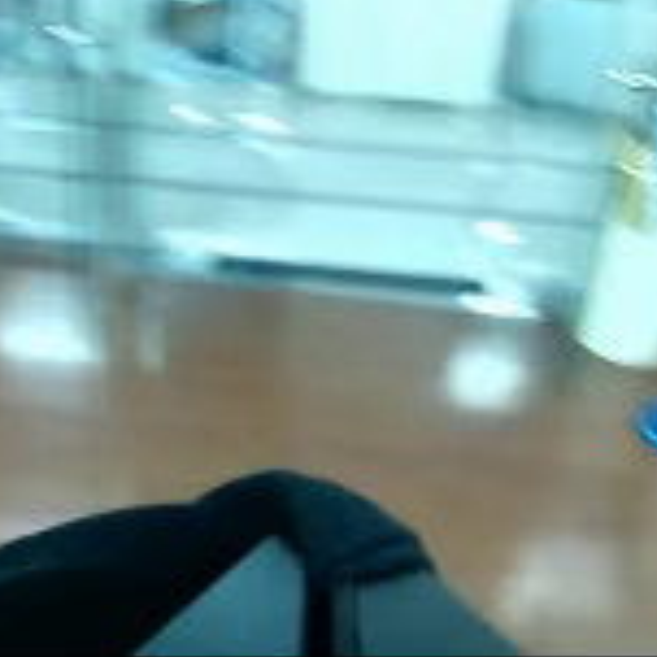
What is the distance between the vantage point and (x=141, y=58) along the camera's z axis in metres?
1.171

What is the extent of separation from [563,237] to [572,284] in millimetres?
65

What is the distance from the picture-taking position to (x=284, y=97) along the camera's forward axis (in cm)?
117.2

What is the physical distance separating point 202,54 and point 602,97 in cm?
45.5

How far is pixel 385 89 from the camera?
1.148 metres

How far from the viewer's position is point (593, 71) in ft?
3.588

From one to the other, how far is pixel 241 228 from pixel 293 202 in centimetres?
7.9

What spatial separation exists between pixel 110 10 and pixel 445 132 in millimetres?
410

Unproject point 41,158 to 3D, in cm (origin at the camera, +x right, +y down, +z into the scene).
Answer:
(-36.4, -21.5, 126.2)

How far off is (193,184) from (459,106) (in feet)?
1.121

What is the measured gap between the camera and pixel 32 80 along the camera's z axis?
3.962 ft

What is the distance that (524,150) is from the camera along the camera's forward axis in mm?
1159

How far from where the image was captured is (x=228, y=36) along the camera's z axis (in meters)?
1.145

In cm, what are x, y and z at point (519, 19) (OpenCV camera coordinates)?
(20.5, -33.1, 107.7)

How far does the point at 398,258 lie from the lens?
1259mm

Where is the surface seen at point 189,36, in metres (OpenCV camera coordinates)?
(-0.160, -0.336, 1.152)

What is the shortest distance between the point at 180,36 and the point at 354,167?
25.2 cm

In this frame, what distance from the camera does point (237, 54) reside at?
115.3cm
